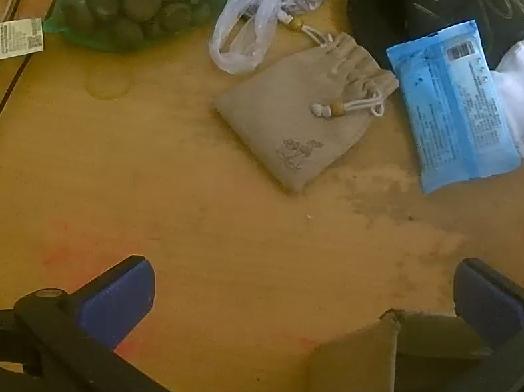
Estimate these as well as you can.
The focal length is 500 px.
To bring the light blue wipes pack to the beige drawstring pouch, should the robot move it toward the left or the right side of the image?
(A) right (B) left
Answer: (B)
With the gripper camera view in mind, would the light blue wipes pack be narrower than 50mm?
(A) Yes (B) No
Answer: (B)
